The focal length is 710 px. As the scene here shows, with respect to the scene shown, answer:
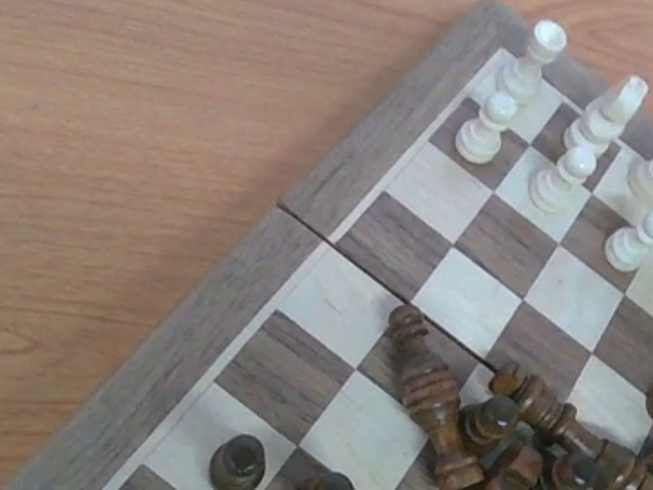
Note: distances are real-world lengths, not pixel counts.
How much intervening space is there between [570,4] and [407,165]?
16.1 cm

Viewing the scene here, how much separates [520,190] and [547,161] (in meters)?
0.020

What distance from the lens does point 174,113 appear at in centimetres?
27.5

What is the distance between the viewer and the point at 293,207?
0.237 m

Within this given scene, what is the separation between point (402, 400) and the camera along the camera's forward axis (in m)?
0.206

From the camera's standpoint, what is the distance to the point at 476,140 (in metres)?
0.254

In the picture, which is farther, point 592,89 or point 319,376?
point 592,89

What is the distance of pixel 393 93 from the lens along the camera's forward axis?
0.878ft

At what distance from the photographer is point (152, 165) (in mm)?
263

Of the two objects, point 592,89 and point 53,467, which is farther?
point 592,89

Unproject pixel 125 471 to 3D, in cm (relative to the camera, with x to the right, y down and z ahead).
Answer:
(-5.4, 6.1, 19.2)

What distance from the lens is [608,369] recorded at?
0.233 meters

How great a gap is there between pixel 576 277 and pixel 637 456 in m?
0.069

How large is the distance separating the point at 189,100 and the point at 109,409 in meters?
0.128

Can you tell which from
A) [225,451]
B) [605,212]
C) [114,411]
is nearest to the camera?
[225,451]

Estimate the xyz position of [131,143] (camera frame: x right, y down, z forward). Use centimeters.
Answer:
(-6.9, -3.5, 26.6)

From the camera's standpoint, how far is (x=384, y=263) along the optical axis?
0.771 feet

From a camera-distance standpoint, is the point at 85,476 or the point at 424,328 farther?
the point at 424,328

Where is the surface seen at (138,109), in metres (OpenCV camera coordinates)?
(-0.068, -0.049, 0.273)

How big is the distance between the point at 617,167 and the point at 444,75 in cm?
7.9

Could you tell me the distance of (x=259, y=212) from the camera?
263 mm

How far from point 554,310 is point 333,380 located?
0.275 ft

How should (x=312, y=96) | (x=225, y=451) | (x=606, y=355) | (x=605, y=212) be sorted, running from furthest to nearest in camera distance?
(x=312, y=96) → (x=605, y=212) → (x=606, y=355) → (x=225, y=451)
